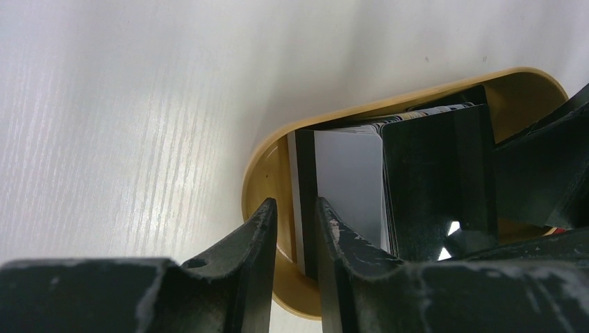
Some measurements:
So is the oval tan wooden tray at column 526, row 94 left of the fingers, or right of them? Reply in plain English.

To bring the tool in line with the oval tan wooden tray at column 526, row 94, nudge it right.

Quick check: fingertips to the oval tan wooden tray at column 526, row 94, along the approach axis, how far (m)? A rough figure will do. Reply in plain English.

For the fingertips to be even with the oval tan wooden tray at column 526, row 94, the arm must advance 0.07 metres.

